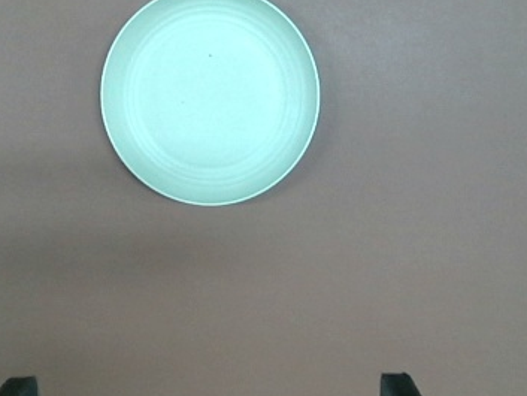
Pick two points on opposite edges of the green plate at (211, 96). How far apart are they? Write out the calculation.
Real span ≈ 22.9 cm
Edge pixels: (100, 95), (320, 95)
Span in the image = 320 − 100 = 220 px
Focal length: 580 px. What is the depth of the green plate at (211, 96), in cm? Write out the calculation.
Depth = focal length × real span / span in the image = 580 × 22.9 / 220 = 60.4 cm
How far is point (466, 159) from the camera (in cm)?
63.2
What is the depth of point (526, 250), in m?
0.65
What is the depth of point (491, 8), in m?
0.61
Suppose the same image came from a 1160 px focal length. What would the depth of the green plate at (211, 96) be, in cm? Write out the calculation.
Depth = focal length × real span / span in the image = 1160 × 22.9 / 220 = 120.7 cm
